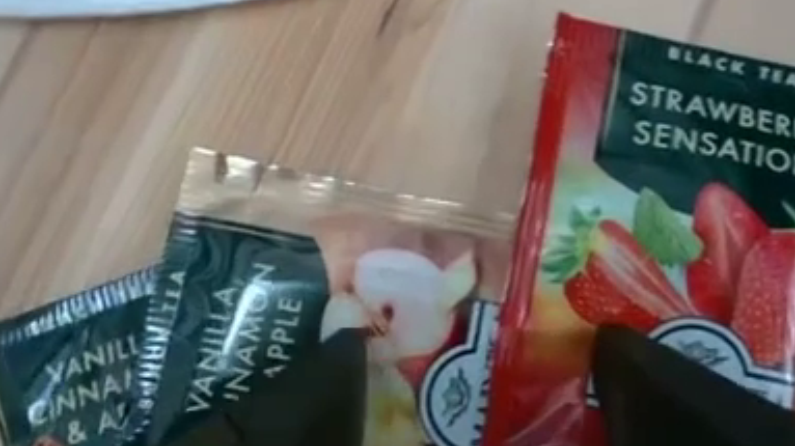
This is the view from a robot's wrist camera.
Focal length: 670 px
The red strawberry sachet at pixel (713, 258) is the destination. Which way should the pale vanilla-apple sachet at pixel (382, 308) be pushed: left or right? right
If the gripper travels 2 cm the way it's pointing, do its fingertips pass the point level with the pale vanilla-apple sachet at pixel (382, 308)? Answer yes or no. yes
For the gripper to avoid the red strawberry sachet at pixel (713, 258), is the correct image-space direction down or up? down
